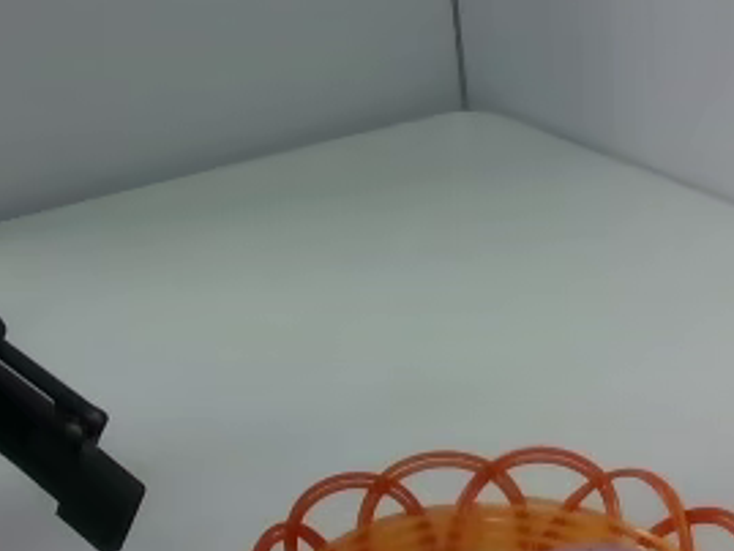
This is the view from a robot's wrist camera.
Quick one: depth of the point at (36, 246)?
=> I'd estimate 81.1 centimetres.
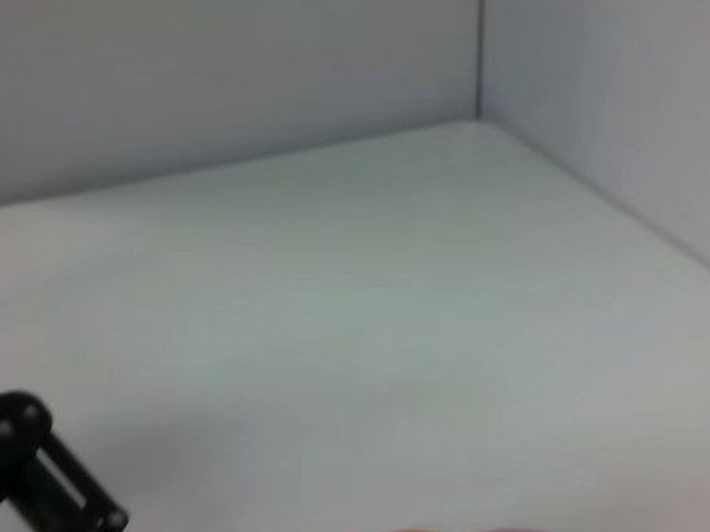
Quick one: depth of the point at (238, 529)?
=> I'd estimate 36.5 centimetres.
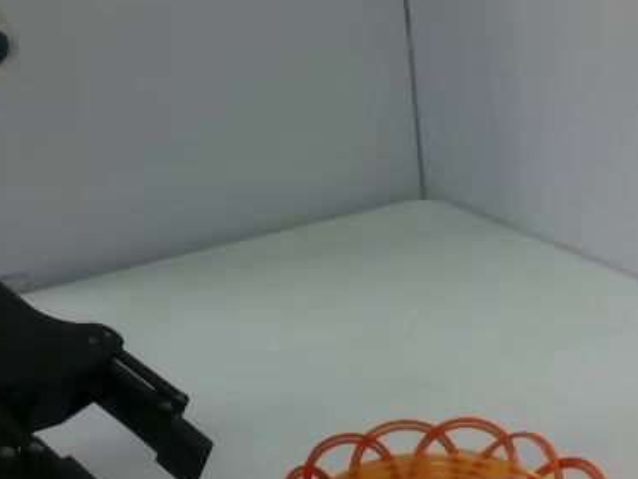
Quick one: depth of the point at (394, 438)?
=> I'd estimate 52.7 centimetres.
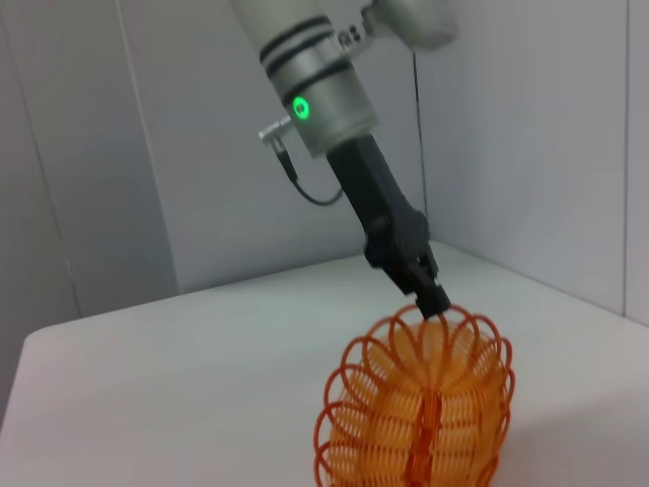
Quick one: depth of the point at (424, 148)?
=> I'd estimate 92.7 centimetres.
